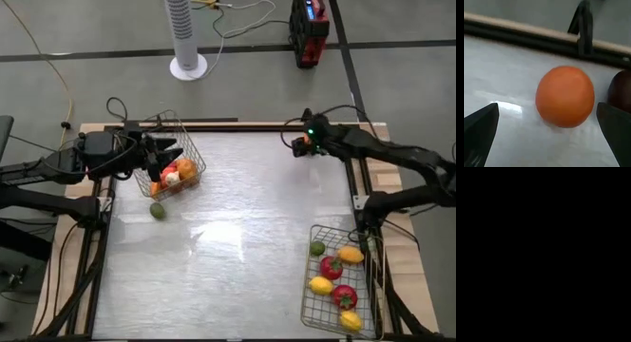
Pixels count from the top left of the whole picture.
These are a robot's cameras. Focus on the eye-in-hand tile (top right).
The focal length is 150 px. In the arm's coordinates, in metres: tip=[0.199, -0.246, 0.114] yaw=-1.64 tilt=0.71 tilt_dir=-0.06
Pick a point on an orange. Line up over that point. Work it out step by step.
Orange: pixel (564, 96)
Where the gripper would land: (541, 125)
Gap right in the picture ≈ 0.024 m
Gap up in the picture ≈ 0.027 m
Picture right, in the arm's axes = (cos(yaw), sin(yaw)) = (cos(-1.64), sin(-1.64)) = (-0.069, -0.998)
Picture up, in the arm's axes = (-sin(yaw), cos(yaw)) = (0.998, -0.069)
Move = gap right × picture right + gap up × picture up = 0.024 × (-0.069, -0.998) + 0.027 × (0.998, -0.069) = (0.025, -0.026) m
New position = tip + move = (0.199, -0.246) + (0.025, -0.026) = (0.224, -0.272) m
Distance to move = √(0.025² + (-0.026)²) = 0.036 m
Lined up to begin with (within 0.02 m)? 0.036 ≥ 0.02, so no
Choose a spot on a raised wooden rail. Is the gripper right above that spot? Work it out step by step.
Raised wooden rail: pixel (523, 32)
Where the gripper would land: (541, 125)
Gap right in the picture ≈ -0.030 m
Gap up in the picture ≈ 0.146 m
Picture right, in the arm's axes = (cos(yaw), sin(yaw)) = (cos(-1.64), sin(-1.64)) = (-0.069, -0.998)
Picture up, in the arm's axes = (-sin(yaw), cos(yaw)) = (0.998, -0.069)
Move = gap right × picture right + gap up × picture up = -0.030 × (-0.069, -0.998) + 0.146 × (0.998, -0.069) = (0.148, 0.020) m
New position = tip + move = (0.199, -0.246) + (0.148, 0.020) = (0.347, -0.226) m
Distance to move = √(0.148² + 0.020²) = 0.149 m
Lined up (within 0.02 m)? 0.149 ≥ 0.02, so no
